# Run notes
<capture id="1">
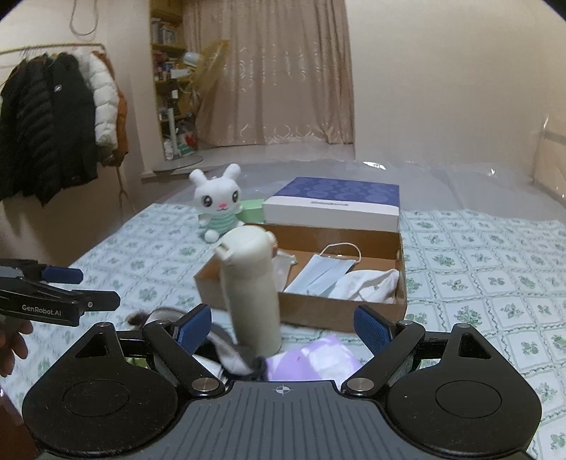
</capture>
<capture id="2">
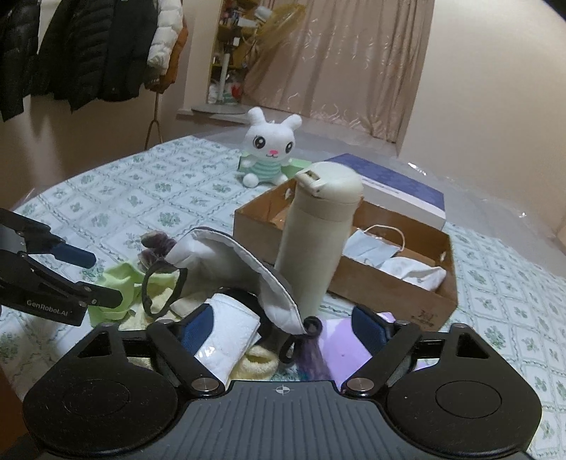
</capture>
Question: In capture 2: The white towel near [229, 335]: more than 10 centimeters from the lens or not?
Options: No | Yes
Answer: Yes

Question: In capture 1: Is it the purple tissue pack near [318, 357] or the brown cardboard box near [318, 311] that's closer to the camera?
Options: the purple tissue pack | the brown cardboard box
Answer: the purple tissue pack

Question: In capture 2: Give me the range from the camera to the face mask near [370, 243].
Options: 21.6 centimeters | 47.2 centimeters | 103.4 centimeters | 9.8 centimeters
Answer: 47.2 centimeters

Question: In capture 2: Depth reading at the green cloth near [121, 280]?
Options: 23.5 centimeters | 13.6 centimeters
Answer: 23.5 centimeters

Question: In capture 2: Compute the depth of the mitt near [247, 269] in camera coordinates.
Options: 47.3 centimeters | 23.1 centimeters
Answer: 23.1 centimeters

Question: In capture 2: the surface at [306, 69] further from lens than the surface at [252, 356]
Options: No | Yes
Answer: Yes

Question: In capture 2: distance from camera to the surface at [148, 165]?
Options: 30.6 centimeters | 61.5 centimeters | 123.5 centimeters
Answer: 61.5 centimeters

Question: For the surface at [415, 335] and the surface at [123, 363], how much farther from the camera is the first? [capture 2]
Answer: 2.4 centimeters

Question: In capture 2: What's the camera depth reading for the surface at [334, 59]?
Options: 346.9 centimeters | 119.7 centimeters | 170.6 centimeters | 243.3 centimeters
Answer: 170.6 centimeters

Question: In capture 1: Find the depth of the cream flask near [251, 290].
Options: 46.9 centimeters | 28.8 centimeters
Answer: 28.8 centimeters

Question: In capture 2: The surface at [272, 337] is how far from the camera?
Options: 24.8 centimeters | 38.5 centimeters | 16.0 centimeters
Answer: 24.8 centimeters

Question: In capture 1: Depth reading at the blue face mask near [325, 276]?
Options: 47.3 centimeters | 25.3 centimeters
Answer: 47.3 centimeters

